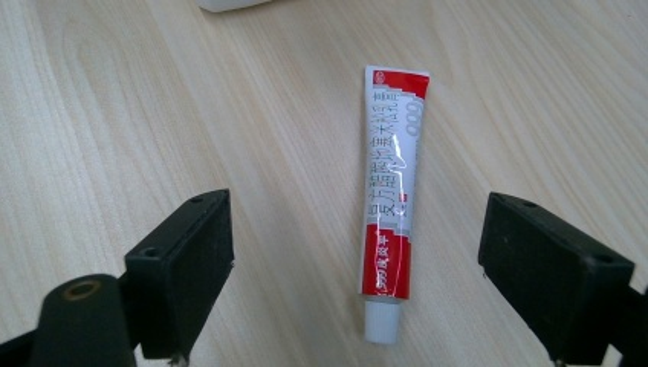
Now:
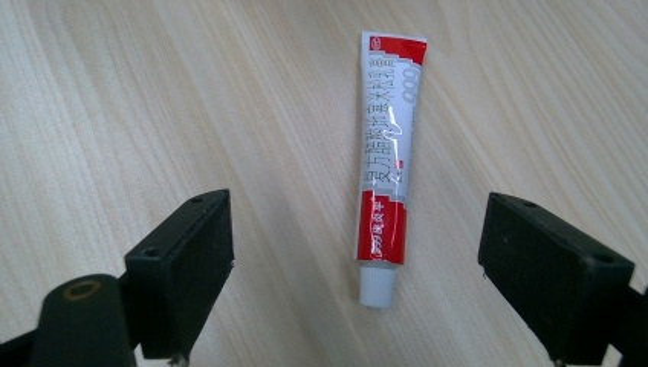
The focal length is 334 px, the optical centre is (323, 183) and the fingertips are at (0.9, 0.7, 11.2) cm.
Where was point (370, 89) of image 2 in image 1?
[374, 123]
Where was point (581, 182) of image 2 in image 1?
[585, 213]
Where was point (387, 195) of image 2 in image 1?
[392, 229]
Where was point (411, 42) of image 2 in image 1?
[414, 75]
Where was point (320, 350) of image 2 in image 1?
out of view
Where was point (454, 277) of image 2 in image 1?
[460, 311]
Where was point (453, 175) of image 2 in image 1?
[456, 206]
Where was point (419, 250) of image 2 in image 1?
[424, 282]
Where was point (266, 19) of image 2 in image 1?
[273, 54]
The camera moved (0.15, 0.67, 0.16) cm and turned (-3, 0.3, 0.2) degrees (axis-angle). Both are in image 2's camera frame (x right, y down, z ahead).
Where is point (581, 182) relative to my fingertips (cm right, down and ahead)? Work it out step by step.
In image 1: (585, 213)
Lens distortion: small
Corrected for the turn = (585, 213) rotated by (3, -0.3, -0.2) degrees = (581, 194)
Parallax in y = 194 - 182 = 12 px
Pixels from centre = 194 - 183 = 11 px
Depth = (focal length * move down - pixels from centre * move ahead) / parallax = (334 * 0.67 - 11 * 0.16) / 12 = (223.78 - 1.76) / 12 = 222.02 / 12 = 18.5 cm
Right of the camera: about 14.5 cm
Down from the camera: about 0.0 cm
From the fingertips = (right, down, depth) - fingertips = (14.5, 0.0, 18.5) - (0.9, 0.7, 11.2) = (13.6, -0.7, 7.3) cm
Between the fingers? no
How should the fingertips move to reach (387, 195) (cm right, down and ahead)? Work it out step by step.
In image 1: (392, 229)
Lens distortion: small
Corrected for the turn = (392, 229) rotated by (3, -0.3, -0.2) degrees = (390, 211)
Parallax in y = 211 - 195 = 16 px
Pixels from centre = 211 - 183 = 28 px
Depth = (focal length * move down - pixels from centre * move ahead) / parallax = (334 * 0.67 - 28 * 0.16) / 16 = (223.78 - 4.48) / 16 = 219.3 / 16 = 13.7 cm
Right of the camera = (x - centre x) * depth / focal length = (387 - 323) * 13.7 / 334 = 2.6 cm
Down from the camera = (y - centre y) * depth / focal length = (195 - 183) * 13.7 / 334 = 0.5 cm
From the fingertips = (right, down, depth) - fingertips = (2.6, 0.5, 13.7) - (0.9, 0.7, 11.2) = (1.7, -0.2, 2.5) cm
Between the fingers? no
